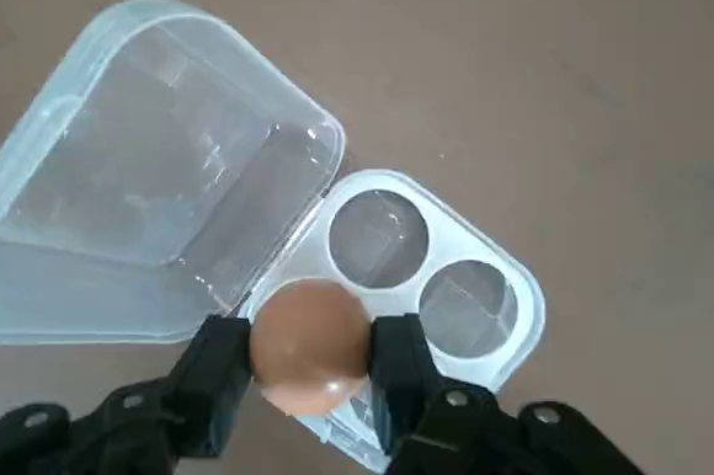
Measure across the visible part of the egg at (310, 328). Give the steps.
True span ≈ 3.7 cm
Edge pixels: (310, 278), (310, 415)
Apparent span = 415 − 278 = 137 px
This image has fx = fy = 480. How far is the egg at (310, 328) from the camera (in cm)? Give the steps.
Distance from the camera = focal length × true span / apparent span = 480 × 3.7 / 137 = 13.0 cm
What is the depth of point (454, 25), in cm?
22.0
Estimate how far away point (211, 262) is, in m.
0.189
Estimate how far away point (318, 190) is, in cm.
18.9
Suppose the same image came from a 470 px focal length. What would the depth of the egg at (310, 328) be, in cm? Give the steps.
Distance from the camera = focal length × true span / apparent span = 470 × 3.7 / 137 = 12.7 cm
